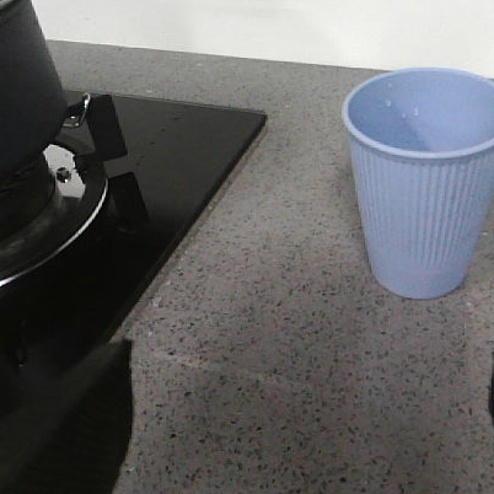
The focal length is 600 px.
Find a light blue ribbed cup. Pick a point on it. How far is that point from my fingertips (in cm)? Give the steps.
Where the fingertips would meet: at (320, 380), depth ~ 11.7 cm
Light blue ribbed cup: at (430, 130), depth ~ 32.6 cm
Forward = object depth - fingertip depth = 32.6 - 11.7 = 20.9 cm
Right of the fingertips ~ 6.1 cm
Down from the fingertips ~ -7.9 cm
Distance = sqrt(forward**2 + right**2 + down**2) = sqrt(20.9**2 + 6.1**2 + (-7.9)**2) = 23.2 cm
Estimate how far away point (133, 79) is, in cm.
55.6
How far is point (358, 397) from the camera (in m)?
0.29
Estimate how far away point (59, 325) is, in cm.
32.8
